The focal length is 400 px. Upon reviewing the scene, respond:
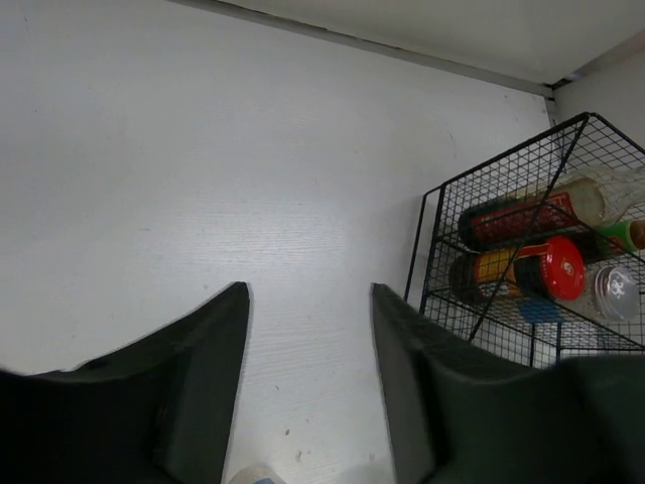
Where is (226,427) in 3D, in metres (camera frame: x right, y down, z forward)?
(-0.028, 0.051, 0.112)

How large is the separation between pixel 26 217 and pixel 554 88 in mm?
915

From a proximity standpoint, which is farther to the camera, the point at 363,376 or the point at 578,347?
the point at 578,347

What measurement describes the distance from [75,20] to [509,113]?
646mm

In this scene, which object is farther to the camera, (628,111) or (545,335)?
(628,111)

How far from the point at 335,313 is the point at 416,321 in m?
0.36

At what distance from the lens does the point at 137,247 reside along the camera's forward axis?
381mm

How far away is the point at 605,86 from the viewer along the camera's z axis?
0.74 meters

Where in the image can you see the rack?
(507, 155)

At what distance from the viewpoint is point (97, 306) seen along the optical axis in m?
0.36

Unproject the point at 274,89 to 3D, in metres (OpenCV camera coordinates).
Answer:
(-0.063, -0.195, 0.485)

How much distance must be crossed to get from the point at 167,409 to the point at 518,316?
47.6 centimetres

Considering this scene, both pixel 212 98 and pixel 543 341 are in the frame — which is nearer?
pixel 212 98

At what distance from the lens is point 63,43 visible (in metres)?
0.39

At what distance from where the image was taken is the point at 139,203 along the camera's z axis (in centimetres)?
39.0

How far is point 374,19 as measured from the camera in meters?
0.55

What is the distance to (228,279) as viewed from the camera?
413 mm

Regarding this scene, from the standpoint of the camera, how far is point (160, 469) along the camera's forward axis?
0.240 feet
